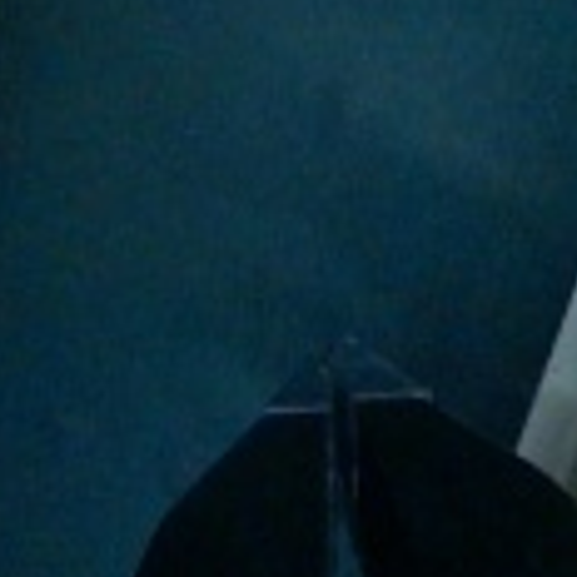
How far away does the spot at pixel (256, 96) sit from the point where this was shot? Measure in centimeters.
That's 27.7 centimeters.

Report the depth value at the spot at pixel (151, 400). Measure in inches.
Roughly 11.2 inches from the viewpoint.

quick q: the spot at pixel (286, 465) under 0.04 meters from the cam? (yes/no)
No.

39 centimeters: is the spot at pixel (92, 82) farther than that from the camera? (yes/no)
No.

